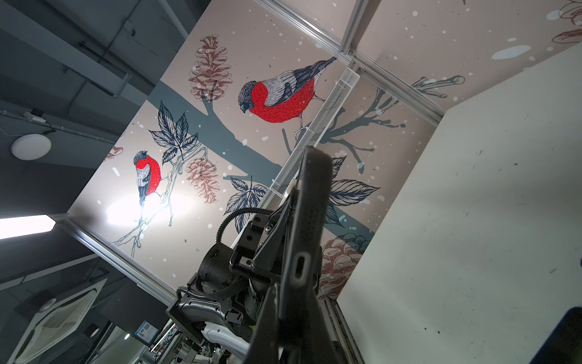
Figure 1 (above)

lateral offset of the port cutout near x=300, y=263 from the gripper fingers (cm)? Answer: Approximately 0.4 centimetres right.
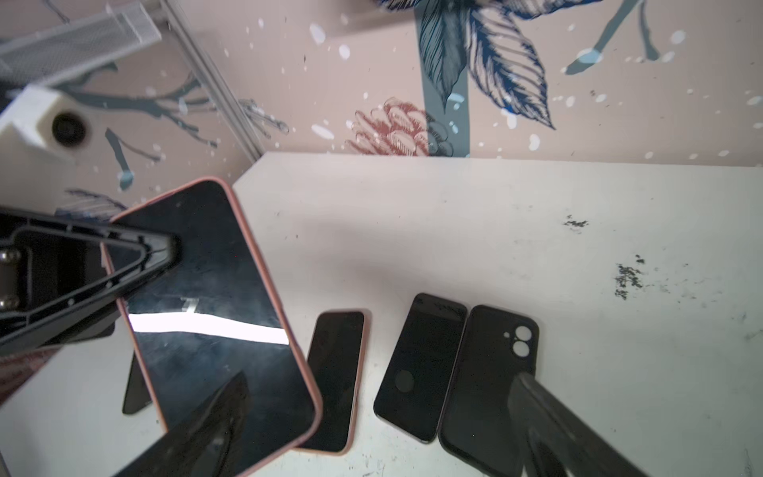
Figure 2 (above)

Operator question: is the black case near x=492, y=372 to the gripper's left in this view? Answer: No
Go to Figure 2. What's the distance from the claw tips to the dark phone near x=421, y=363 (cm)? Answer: Estimated at 23.7 centimetres.
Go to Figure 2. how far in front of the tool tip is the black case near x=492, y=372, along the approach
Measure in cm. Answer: Roughly 13.1 centimetres.
